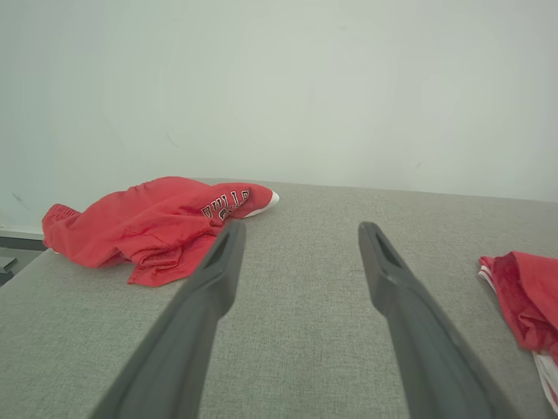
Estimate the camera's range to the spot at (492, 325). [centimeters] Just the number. 23.3
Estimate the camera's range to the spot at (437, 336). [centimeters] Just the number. 6.3
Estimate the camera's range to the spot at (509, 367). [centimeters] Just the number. 20.4
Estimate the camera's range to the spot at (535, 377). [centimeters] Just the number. 19.8
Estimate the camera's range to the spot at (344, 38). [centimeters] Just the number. 54.0
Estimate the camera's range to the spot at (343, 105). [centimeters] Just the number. 59.6
